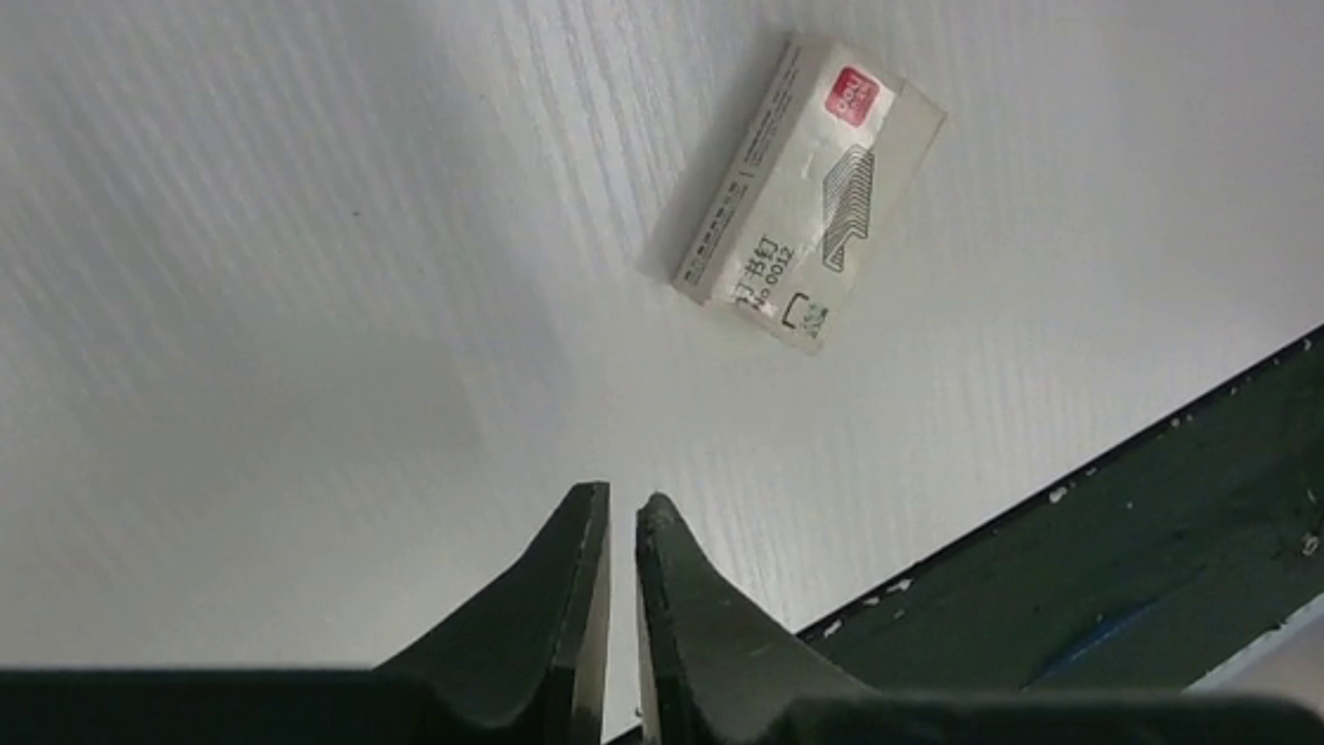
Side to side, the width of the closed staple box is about 1.2 inches.
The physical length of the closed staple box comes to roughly 2.0 inches.
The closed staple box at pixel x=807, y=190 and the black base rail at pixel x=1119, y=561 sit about 7.3 inches from each other.
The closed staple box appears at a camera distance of 6.7 inches.
